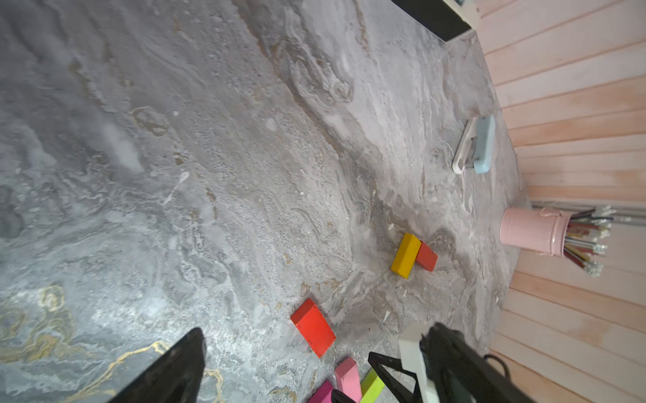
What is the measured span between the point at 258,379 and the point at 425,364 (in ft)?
0.540

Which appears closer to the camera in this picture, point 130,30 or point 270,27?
point 130,30

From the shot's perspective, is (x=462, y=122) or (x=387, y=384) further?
(x=462, y=122)

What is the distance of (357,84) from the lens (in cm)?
26.3

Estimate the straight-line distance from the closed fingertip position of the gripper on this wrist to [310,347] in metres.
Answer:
0.204

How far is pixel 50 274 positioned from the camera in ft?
0.469

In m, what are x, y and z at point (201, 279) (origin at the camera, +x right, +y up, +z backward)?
(-0.098, -0.059, -0.193)

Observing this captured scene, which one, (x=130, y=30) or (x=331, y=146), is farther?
(x=331, y=146)

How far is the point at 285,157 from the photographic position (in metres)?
0.224

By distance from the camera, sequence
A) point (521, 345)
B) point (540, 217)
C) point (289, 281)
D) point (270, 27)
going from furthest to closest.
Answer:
point (521, 345)
point (540, 217)
point (289, 281)
point (270, 27)

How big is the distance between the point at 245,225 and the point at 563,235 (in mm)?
654

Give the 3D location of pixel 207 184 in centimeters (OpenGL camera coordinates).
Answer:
(-9.1, 1.7, -18.7)

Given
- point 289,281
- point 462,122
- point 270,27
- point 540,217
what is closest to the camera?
point 270,27

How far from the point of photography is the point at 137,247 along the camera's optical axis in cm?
16.6

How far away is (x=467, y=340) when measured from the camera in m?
0.537

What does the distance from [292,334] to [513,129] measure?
659 mm

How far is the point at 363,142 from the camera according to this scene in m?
0.278

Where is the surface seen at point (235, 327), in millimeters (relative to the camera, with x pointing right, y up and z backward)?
(-77, -108, -214)

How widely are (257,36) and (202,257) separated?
184mm

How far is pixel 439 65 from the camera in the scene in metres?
0.348

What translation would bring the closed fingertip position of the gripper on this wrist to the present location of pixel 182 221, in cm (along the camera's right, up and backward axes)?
(-10.7, 3.9, -8.5)

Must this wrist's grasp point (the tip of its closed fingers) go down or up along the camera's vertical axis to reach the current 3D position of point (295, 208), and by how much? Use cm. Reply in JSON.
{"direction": "up", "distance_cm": 4.8}

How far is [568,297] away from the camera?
2.012 ft

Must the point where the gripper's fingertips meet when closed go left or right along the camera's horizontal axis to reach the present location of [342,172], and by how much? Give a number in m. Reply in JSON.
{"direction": "right", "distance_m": 0.029}

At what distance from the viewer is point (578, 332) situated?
57.7 centimetres

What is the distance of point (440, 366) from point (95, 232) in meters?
0.212

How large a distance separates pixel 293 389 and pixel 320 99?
0.306 meters
